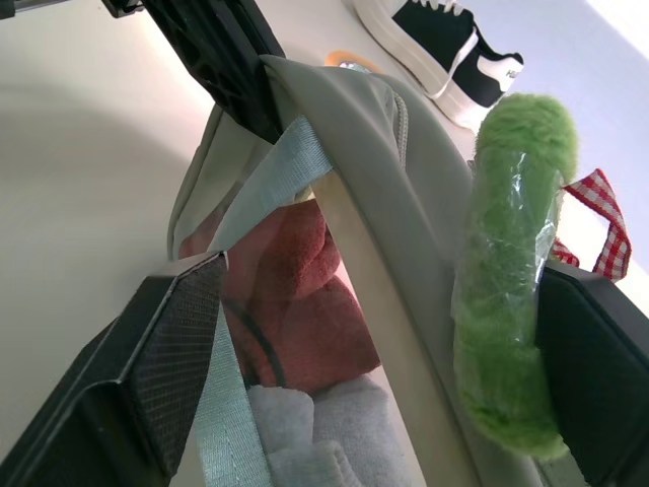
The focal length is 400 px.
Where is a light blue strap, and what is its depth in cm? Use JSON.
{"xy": [258, 188], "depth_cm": 12.9}
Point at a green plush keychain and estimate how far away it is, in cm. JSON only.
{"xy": [512, 275], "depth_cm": 7.3}
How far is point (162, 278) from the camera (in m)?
0.074
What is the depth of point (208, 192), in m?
0.176
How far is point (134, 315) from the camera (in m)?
0.065
